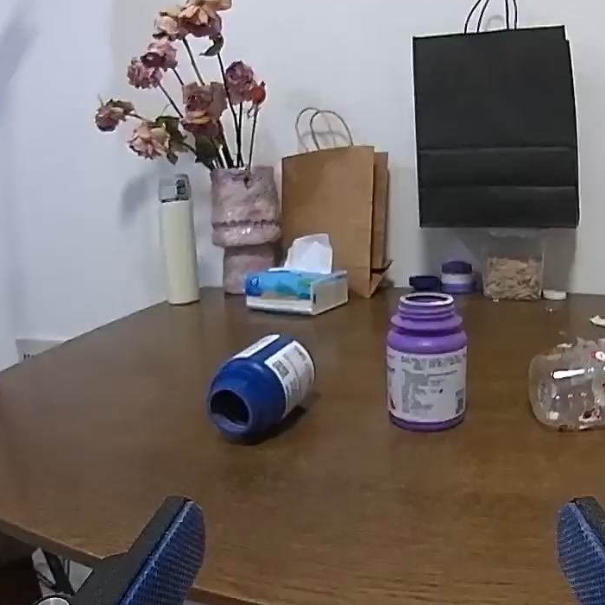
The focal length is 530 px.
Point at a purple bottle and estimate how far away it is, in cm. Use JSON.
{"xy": [426, 364], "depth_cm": 39.4}
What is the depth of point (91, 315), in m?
1.220
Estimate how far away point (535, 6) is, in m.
0.758
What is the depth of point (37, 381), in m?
0.543
